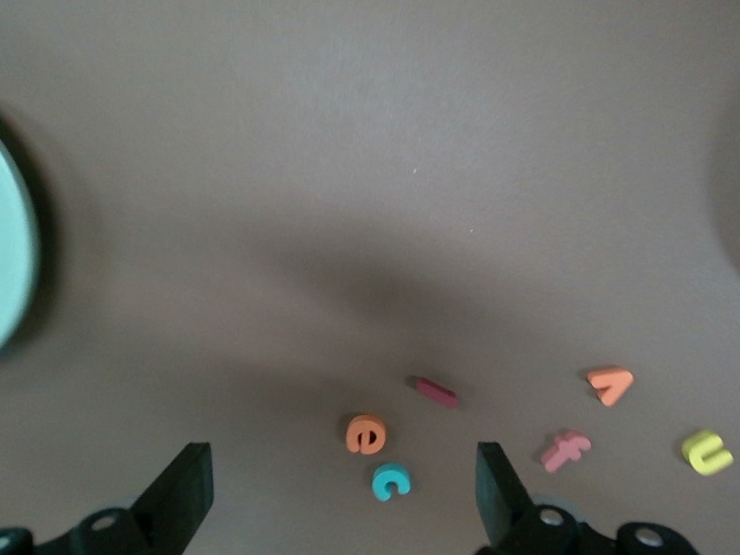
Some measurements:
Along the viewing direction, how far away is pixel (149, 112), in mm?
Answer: The range from the camera to pixel (149, 112) is 257mm.
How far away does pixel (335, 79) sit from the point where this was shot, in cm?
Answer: The camera sees pixel (335, 79) at a depth of 25.0cm.
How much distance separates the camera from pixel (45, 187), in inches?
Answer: Pixel (45, 187) has a depth from the camera of 10.5in.
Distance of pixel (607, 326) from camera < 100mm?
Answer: no
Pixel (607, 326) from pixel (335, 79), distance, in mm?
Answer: The distance of pixel (607, 326) from pixel (335, 79) is about 219mm.
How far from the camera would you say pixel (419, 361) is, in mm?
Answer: Relative to the camera, pixel (419, 361) sits at a depth of 285mm.
